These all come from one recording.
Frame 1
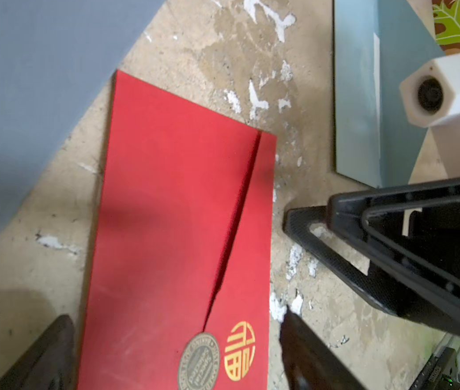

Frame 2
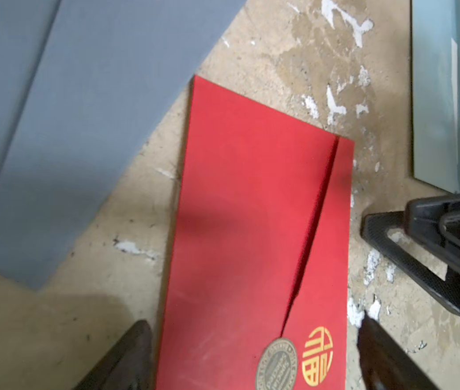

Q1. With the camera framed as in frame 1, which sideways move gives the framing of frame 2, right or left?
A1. left

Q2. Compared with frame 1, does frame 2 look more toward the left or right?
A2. left

